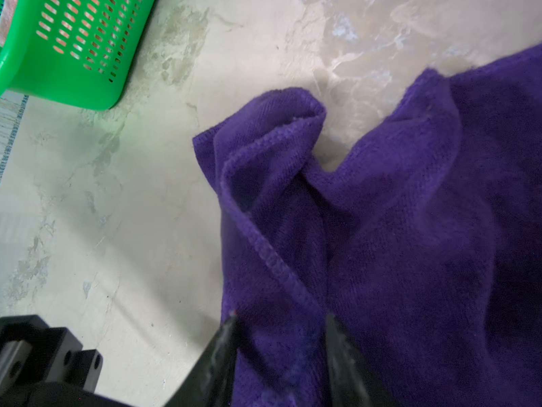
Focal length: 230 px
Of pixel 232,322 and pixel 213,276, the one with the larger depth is pixel 213,276.
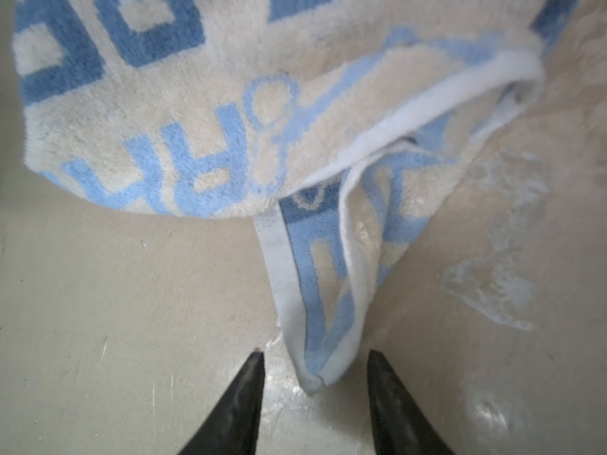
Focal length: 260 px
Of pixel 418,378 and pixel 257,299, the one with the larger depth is pixel 257,299.
